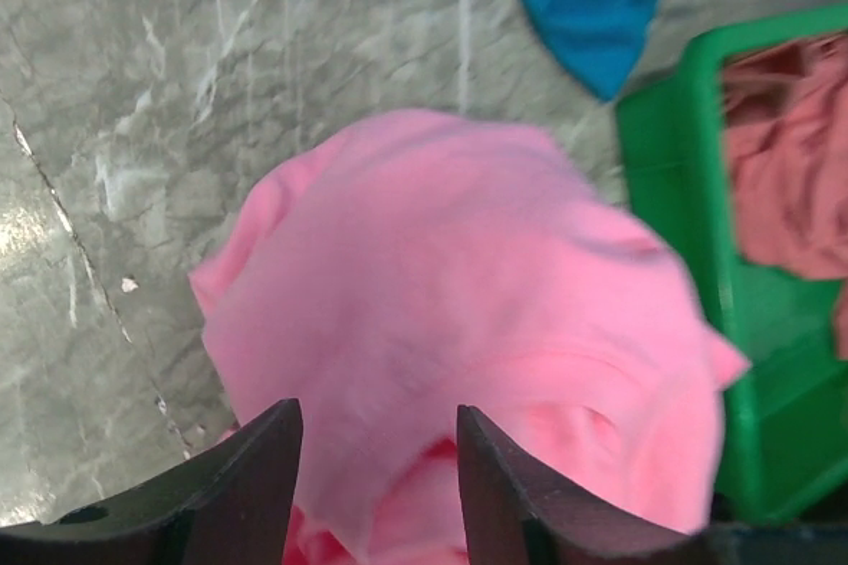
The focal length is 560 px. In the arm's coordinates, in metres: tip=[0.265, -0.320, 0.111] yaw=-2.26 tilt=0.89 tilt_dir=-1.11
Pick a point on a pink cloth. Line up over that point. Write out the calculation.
Pink cloth: at (794, 94)
Where the gripper would land: (337, 396)
Offset right in the picture ≈ 0.202 m
Offset up in the picture ≈ 0.121 m
Picture right, in the arm's axes = (cos(yaw), sin(yaw)) = (cos(-2.26), sin(-2.26)) = (-0.636, -0.772)
Picture up, in the arm's axes = (-sin(yaw), cos(yaw)) = (0.772, -0.636)
Move = offset right * picture right + offset up * picture up = 0.202 * (-0.636, -0.772) + 0.121 * (0.772, -0.636) = (-0.035, -0.233) m
Goal = tip + move = (0.265, -0.320) + (-0.035, -0.233) = (0.230, -0.553) m
Distance to move = sqrt((-0.035)^2 + (-0.233)^2) = 0.236 m
Lined up before moving (within 0.02 m)? 0.236 >= 0.02, so no
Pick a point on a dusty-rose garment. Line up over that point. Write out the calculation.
Dusty-rose garment: at (426, 265)
Where the gripper would land: (337, 396)
Offset right in the picture ≈ 0.031 m
Offset up in the picture ≈ 0.042 m
Picture right, in the arm's axes = (cos(yaw), sin(yaw)) = (cos(-2.26), sin(-2.26)) = (-0.636, -0.772)
Picture up, in the arm's axes = (-sin(yaw), cos(yaw)) = (0.772, -0.636)
Move = offset right * picture right + offset up * picture up = 0.031 * (-0.636, -0.772) + 0.042 * (0.772, -0.636) = (0.013, -0.051) m
Goal = tip + move = (0.265, -0.320) + (0.013, -0.051) = (0.278, -0.371) m
Distance to move = sqrt(0.013^2 + (-0.051)^2) = 0.053 m
Lined up before moving (within 0.02 m)? 0.053 >= 0.02, so no
